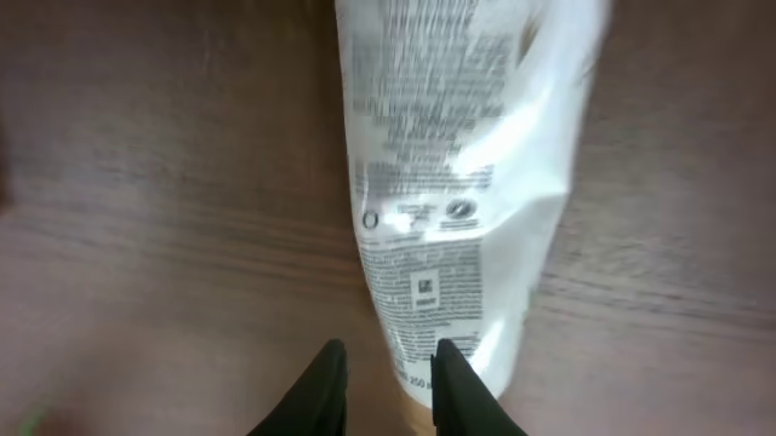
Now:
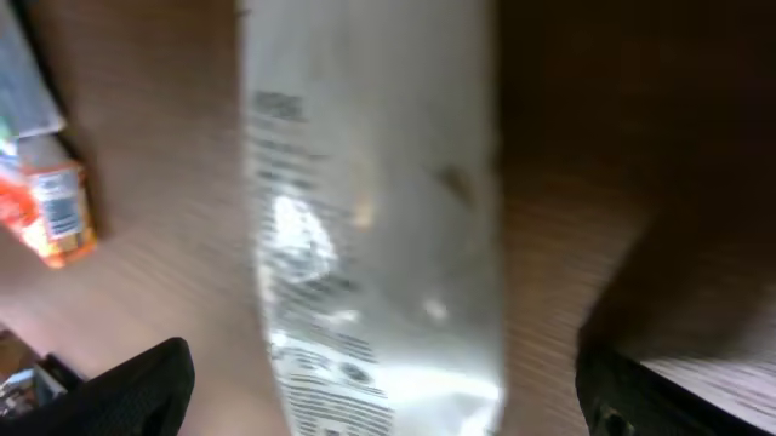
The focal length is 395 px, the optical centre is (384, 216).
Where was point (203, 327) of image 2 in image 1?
[178, 280]
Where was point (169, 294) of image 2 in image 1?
[124, 256]
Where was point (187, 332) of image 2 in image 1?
[151, 294]
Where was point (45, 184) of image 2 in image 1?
out of view
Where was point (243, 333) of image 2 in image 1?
[242, 268]
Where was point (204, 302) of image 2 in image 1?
[185, 248]
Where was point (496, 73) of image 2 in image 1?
out of view
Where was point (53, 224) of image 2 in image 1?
out of view
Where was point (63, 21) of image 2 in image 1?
out of view
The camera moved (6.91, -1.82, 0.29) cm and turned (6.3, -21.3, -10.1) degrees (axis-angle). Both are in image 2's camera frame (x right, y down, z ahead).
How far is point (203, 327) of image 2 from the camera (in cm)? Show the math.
Same point in image 1: (178, 280)
Lens distortion: small
Corrected for the turn = (178, 280) rotated by (-6.3, 21.3, 10.1) degrees = (328, 294)
Parallax in x = 328 - 203 = 125 px
Pixels from centre = 328 - 384 = -56 px
Depth = (focal length * move right - pixels from centre * move ahead) / parallax = (395 * 6.91 - (-56) * 0.29) / 125 = (2729.45 - (-16.24)) / 125 = 2745.69 / 125 = 22.0 cm
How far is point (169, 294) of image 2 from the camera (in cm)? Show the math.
Same point in image 1: (124, 256)
Lens distortion: small
Corrected for the turn = (124, 256) rotated by (-6.3, 21.3, 10.1) degrees = (292, 263)
Parallax in x = 292 - 169 = 123 px
Pixels from centre = 292 - 384 = -92 px
Depth = (focal length * move right - pixels from centre * move ahead) / parallax = (395 * 6.91 - (-92) * 0.29) / 123 = (2729.45 - (-26.68)) / 123 = 2756.13 / 123 = 22.4 cm
